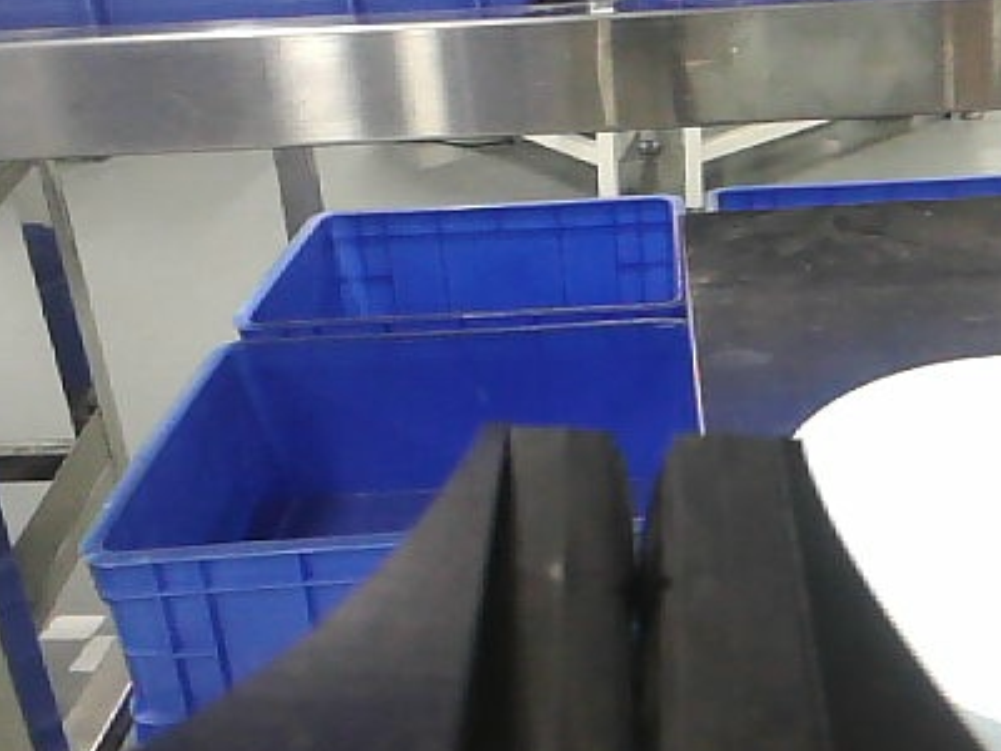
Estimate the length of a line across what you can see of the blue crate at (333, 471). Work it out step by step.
Physical size ~ 50.8 cm
Endpoints: (96, 584), (651, 322)
Size in pixels = sqrt((651 - 96)**2 + (584 - 322)**2) = 614 px
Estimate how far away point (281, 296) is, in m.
1.250
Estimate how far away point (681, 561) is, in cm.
9.2
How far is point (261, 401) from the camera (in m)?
1.135
